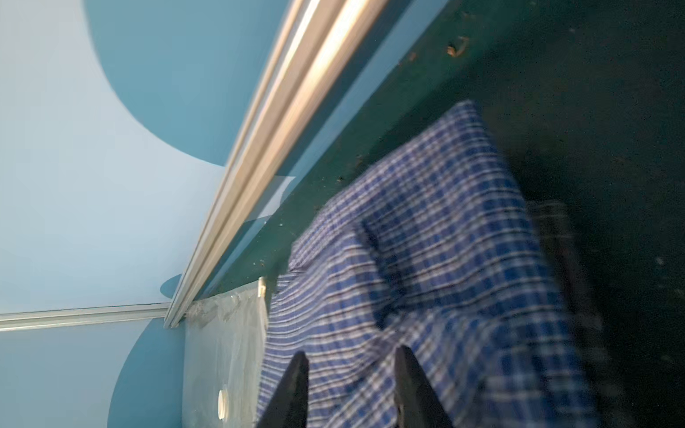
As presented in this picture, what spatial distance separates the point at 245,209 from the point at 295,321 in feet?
0.452

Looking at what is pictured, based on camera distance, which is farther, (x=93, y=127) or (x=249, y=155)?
(x=93, y=127)

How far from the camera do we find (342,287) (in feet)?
0.457

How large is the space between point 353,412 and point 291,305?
0.100 m

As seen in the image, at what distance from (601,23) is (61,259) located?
2.320ft

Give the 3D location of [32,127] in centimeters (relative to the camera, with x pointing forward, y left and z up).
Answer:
(24.1, 25.7, 6.7)

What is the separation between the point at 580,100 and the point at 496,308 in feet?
0.284

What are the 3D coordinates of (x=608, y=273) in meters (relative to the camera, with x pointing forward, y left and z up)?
(0.109, -0.096, -0.020)

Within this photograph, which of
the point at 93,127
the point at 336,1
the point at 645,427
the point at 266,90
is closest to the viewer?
the point at 645,427

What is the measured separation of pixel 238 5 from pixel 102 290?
765 mm

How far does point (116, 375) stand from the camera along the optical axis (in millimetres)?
822

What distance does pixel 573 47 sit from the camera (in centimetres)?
12.4

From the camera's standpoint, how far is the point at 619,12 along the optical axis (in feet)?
0.365

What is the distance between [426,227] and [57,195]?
0.412 m

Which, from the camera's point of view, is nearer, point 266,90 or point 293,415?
point 293,415

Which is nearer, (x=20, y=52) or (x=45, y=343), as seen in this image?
(x=20, y=52)

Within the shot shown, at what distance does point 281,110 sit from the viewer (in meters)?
0.186

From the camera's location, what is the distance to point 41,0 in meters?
0.163

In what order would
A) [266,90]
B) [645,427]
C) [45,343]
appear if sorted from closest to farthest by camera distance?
[645,427] < [266,90] < [45,343]

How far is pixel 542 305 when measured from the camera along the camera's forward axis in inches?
3.67

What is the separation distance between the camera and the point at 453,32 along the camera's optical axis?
6.95 inches

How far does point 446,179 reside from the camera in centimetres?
12.8

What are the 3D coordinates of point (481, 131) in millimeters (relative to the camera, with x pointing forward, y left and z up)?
(120, -56, 31)
